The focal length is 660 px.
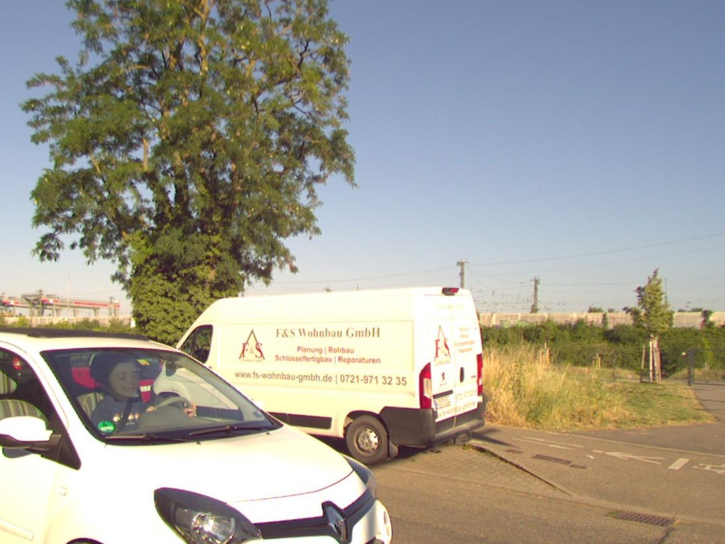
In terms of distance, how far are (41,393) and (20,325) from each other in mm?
780

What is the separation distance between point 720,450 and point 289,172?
608 inches

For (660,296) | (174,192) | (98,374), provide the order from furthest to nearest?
(660,296), (174,192), (98,374)

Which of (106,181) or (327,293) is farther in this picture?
(106,181)

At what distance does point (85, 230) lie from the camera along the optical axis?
22.5 m

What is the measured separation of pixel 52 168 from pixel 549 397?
15.3 m

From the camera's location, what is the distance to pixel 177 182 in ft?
71.0

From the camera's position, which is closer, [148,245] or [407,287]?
[407,287]

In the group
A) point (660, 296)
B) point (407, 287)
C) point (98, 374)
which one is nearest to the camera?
point (98, 374)

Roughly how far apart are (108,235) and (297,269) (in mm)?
7809

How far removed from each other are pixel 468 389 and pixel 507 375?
14.6 feet

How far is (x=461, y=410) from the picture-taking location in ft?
32.0

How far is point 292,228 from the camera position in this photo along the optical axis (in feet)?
70.6

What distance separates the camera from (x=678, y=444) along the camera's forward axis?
1190cm

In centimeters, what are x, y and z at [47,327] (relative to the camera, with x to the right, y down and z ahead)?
(-179, 30, 350)

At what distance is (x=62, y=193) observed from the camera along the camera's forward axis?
20302 mm

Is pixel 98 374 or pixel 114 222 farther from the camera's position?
pixel 114 222

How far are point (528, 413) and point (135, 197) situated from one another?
16.3m

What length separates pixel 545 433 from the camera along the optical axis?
12.2 metres

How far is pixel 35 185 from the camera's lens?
18.1 m

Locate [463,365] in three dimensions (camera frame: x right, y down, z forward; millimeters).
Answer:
(1411, 1316, 9836)

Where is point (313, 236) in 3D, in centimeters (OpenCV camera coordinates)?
(-170, -116, 2221)

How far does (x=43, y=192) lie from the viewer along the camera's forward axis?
18080 mm
